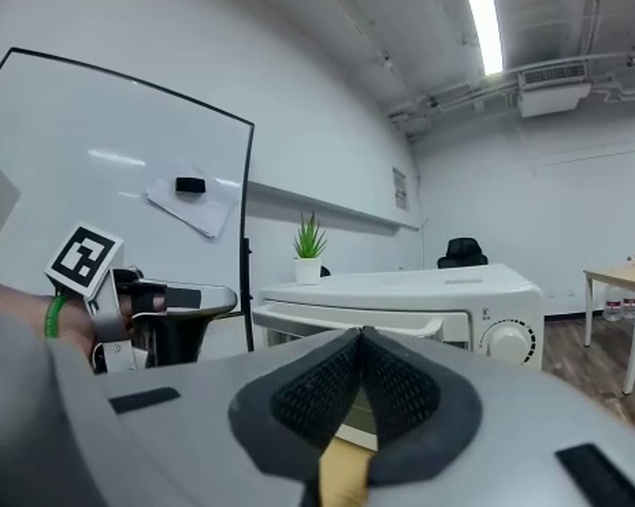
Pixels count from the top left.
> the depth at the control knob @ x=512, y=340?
about 0.131 m
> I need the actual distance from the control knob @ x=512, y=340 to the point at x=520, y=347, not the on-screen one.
about 0.011 m
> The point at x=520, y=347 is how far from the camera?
about 0.125 m
